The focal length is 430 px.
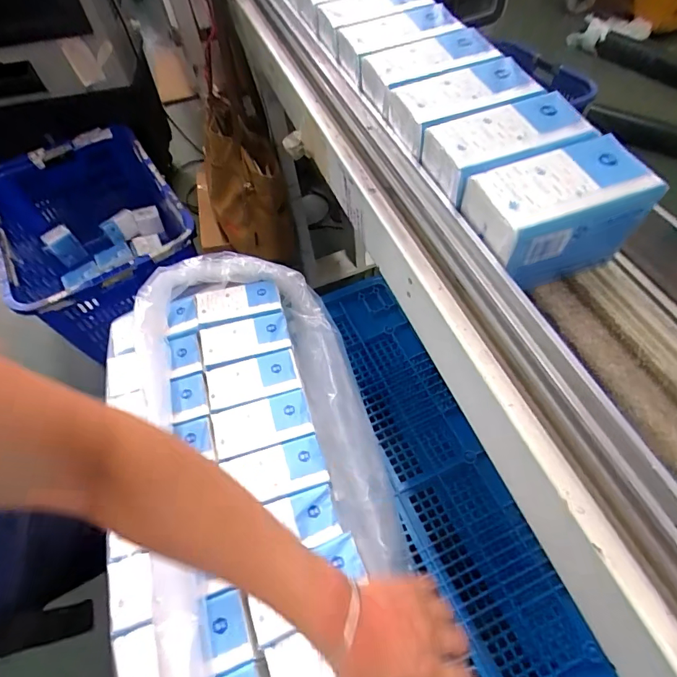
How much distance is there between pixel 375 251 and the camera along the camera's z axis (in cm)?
51.3

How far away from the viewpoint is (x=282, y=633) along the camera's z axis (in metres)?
0.414

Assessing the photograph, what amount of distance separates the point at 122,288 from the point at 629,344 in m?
1.137

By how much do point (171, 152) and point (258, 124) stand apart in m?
0.958

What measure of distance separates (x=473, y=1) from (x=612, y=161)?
1.565 m

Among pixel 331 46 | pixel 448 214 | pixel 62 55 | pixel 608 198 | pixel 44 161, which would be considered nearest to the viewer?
pixel 608 198

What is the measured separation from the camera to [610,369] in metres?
0.327

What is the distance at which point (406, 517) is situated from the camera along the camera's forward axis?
0.635 m

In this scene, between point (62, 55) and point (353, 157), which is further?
point (62, 55)

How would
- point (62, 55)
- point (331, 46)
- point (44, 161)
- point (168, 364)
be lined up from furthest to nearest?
point (44, 161)
point (62, 55)
point (168, 364)
point (331, 46)

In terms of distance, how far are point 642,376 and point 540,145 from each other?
191mm

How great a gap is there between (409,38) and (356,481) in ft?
1.600

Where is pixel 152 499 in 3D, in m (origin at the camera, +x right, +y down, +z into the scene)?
(-0.124, 0.107, 0.290)

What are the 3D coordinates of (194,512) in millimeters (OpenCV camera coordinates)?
(-99, 119, 298)

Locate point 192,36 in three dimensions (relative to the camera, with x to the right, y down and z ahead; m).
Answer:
(-0.335, -0.693, 0.996)

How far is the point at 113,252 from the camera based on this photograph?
1.540 meters

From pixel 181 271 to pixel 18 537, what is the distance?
0.378m

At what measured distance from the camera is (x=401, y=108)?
0.391 metres

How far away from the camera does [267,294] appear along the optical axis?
643 mm

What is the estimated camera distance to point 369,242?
20.17 inches

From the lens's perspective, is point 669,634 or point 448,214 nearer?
point 669,634

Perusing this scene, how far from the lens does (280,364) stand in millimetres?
579

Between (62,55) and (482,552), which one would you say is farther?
(62,55)
